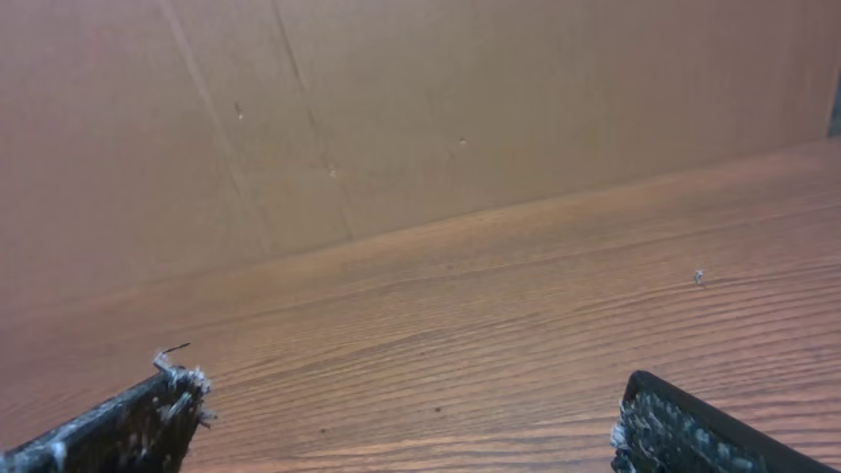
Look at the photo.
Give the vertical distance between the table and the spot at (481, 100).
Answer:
Its height is 6.2 in.
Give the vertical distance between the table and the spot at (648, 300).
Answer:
It's 0.0 in up.
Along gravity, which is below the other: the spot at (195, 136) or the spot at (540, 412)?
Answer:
The spot at (540, 412) is lower.
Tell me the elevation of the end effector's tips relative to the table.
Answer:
I'd estimate 7.3 in.
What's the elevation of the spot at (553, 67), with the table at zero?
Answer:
Its height is 6.9 in.
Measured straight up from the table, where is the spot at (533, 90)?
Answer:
Its height is 6.0 in.
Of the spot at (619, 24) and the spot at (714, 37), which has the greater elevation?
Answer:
It's the spot at (619, 24).
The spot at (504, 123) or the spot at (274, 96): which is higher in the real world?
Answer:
The spot at (274, 96) is higher.
